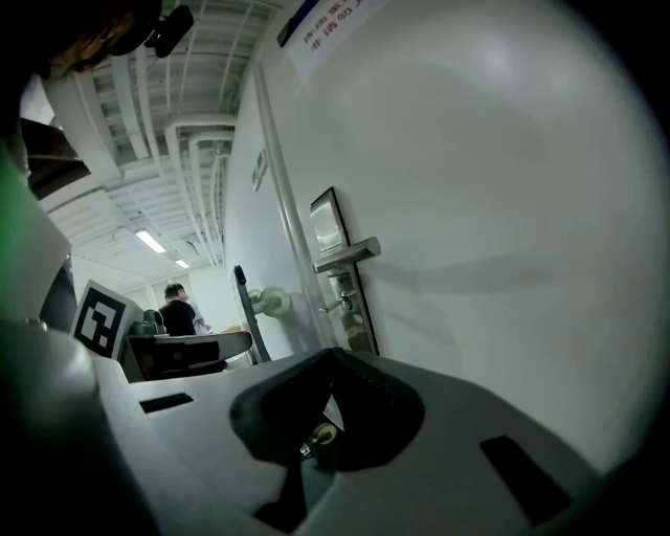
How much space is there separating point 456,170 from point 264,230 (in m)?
0.695

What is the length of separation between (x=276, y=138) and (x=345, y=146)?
0.309 meters

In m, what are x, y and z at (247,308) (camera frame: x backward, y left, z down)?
(-0.473, 0.287, 0.126)

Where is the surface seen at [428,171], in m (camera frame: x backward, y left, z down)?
(-0.146, -0.105, -0.111)

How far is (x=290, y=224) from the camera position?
419 millimetres

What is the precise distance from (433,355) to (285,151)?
1.709 feet

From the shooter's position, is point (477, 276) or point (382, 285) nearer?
point (477, 276)

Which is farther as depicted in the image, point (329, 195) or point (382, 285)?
point (329, 195)

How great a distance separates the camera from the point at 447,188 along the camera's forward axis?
5.43 inches

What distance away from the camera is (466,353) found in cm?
15.5

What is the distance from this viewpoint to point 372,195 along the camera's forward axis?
8.22 inches

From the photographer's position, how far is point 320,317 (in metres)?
0.423

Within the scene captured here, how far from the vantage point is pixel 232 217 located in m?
1.283

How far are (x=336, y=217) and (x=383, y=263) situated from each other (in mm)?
111

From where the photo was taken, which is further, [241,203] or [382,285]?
[241,203]

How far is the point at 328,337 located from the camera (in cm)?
41.9

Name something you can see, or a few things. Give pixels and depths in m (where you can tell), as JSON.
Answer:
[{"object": "key", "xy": [333, 305]}, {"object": "handle", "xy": [349, 254], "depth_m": 0.184}]

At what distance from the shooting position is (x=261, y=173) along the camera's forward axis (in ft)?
1.765
